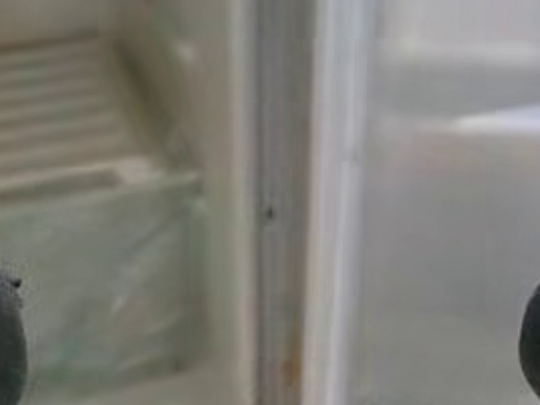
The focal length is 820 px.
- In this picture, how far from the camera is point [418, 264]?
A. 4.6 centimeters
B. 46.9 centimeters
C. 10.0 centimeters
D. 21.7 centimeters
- B
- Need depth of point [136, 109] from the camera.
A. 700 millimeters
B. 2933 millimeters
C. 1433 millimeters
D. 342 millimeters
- A
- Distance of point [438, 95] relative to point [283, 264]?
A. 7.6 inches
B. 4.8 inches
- A
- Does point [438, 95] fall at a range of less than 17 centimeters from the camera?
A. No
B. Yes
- A
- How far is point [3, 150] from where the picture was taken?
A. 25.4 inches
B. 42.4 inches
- A
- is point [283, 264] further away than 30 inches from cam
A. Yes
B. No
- B
